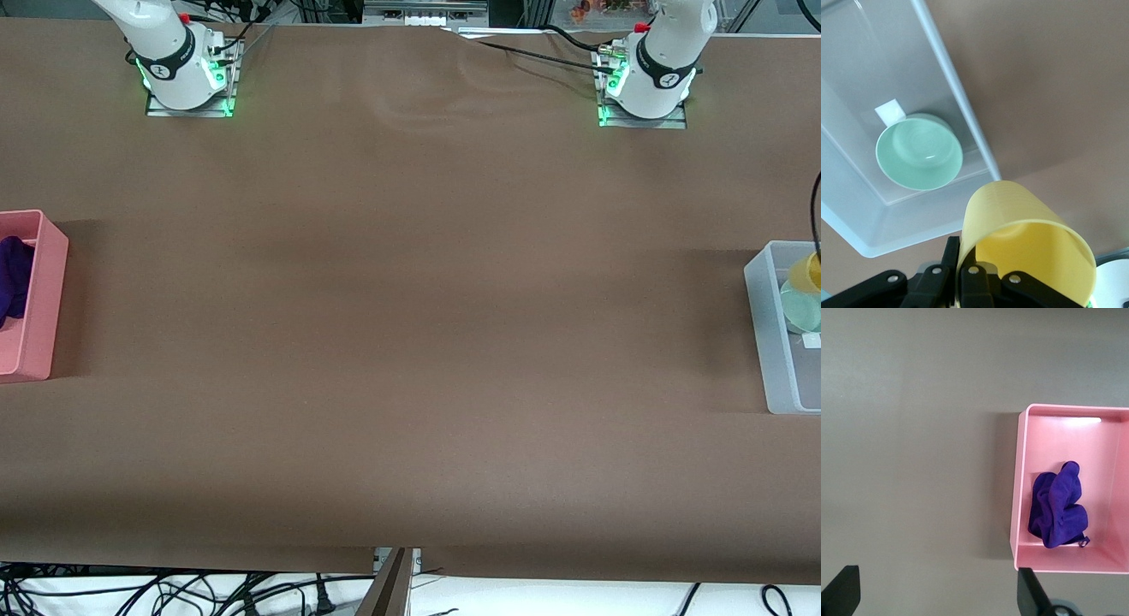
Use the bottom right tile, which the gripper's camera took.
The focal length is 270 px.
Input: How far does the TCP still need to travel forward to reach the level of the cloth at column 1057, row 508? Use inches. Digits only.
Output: 14.4
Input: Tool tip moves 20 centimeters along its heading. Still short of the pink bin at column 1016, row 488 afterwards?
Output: Yes
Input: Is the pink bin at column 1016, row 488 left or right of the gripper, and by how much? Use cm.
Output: 13.3 to the right
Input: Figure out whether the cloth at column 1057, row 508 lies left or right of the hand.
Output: right
